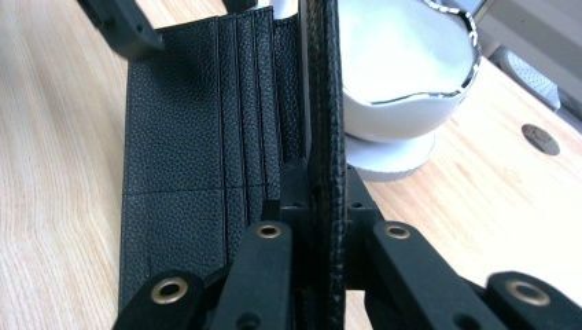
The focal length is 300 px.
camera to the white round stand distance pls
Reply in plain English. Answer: Approximately 26.2 cm.
